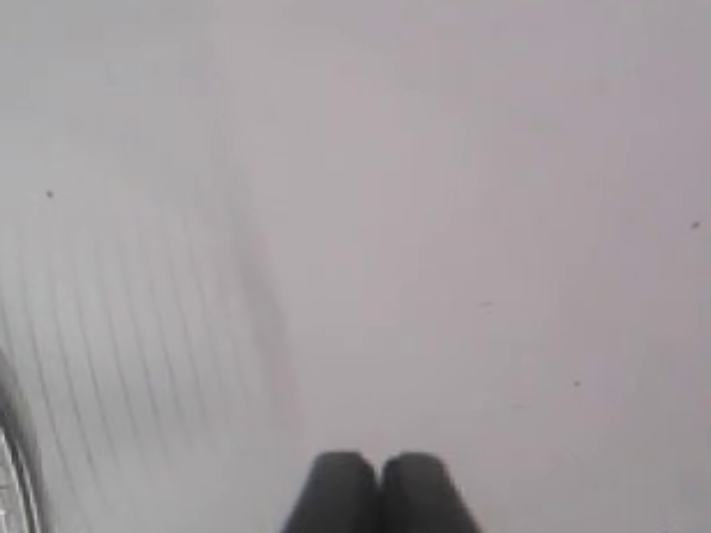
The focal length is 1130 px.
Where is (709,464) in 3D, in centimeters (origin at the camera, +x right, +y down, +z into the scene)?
(8.3, 4.7, 26.8)

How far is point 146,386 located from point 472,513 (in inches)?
3.47

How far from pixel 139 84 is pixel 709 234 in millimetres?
140

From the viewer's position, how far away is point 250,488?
0.951 ft

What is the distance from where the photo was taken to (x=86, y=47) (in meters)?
0.280

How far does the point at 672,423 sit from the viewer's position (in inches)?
10.55

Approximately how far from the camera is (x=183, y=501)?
0.294m

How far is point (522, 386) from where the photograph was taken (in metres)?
0.273

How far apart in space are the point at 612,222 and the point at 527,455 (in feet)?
0.197

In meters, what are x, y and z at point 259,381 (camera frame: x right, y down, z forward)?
(-0.024, 0.029, 0.285)

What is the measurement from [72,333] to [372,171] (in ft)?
0.291

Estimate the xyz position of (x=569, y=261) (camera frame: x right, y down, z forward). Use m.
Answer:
(0.050, -0.001, 0.267)

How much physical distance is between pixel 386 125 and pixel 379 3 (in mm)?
28

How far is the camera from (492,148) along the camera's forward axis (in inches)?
10.46

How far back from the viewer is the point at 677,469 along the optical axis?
0.269 metres

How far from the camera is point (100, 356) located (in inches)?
11.48

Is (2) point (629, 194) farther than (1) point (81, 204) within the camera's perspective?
No

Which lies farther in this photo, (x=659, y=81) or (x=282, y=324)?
(x=282, y=324)

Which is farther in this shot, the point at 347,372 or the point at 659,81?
the point at 347,372

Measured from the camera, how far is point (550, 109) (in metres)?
0.262

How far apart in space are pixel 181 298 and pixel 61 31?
7.2cm
